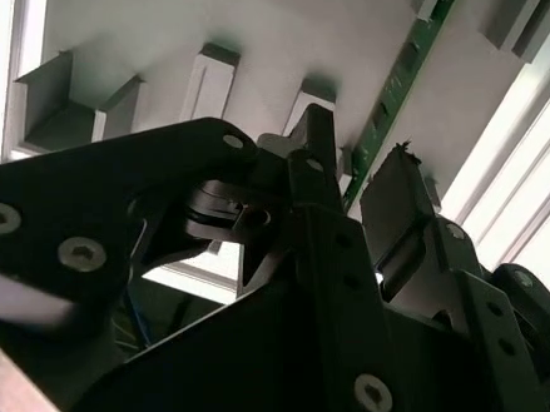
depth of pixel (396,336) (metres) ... 0.083
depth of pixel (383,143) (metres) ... 0.218
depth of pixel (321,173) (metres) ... 0.114
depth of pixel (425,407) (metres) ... 0.073
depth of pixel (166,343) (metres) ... 0.068
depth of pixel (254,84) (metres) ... 0.229
